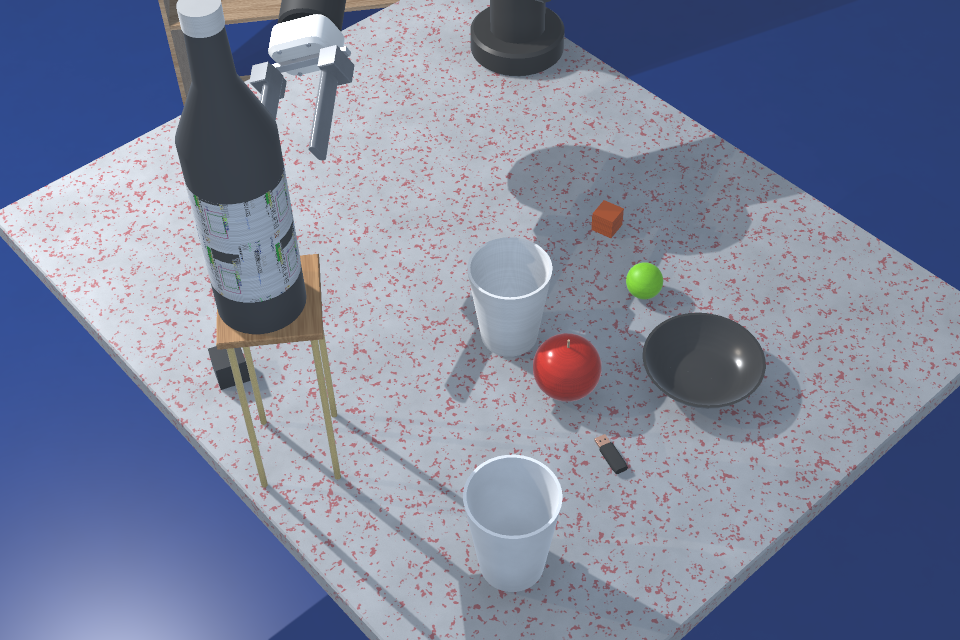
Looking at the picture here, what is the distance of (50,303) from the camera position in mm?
2252

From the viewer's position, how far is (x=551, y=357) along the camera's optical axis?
126.2cm

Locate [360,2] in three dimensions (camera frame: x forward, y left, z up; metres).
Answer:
(2.308, 0.215, 0.571)

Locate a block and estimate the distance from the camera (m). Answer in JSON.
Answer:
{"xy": [224, 367], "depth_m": 1.295}

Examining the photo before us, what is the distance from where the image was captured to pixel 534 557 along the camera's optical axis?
111.0cm

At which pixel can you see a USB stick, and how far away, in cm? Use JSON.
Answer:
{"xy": [611, 454], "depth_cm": 124.7}

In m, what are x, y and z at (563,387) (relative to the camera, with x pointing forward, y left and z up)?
(1.260, -0.082, -0.066)

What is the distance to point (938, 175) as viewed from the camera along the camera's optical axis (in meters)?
2.436

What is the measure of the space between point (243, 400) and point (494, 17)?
27.61 inches

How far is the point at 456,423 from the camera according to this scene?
128.4cm

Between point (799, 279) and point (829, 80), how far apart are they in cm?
134.8

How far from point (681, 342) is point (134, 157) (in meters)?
0.698

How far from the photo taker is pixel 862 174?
8.006 ft

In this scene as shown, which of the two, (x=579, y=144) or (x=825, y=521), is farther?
(x=825, y=521)

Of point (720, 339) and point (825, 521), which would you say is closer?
point (720, 339)

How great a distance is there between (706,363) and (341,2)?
1.718ft

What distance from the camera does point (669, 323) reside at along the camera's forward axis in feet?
4.365

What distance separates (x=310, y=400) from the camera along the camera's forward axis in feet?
4.284

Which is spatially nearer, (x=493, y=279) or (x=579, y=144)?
(x=493, y=279)
